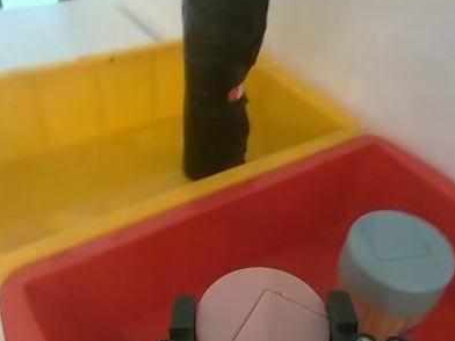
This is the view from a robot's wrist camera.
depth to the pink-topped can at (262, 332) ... 162 mm
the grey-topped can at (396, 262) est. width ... 46 mm
